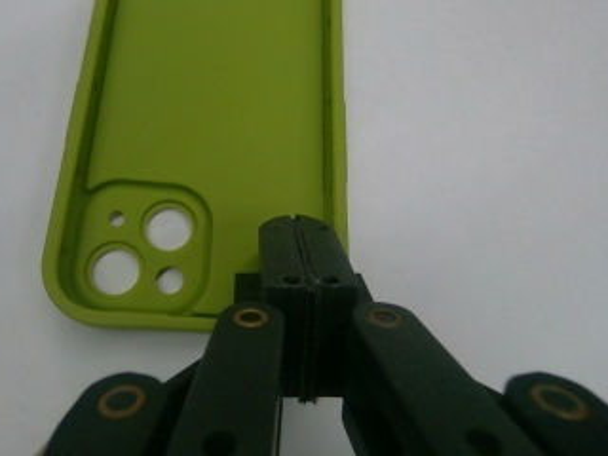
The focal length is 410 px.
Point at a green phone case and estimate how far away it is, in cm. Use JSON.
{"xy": [208, 135], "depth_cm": 11.2}
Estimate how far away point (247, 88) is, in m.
0.120
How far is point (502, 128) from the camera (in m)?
0.141
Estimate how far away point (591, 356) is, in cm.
12.3
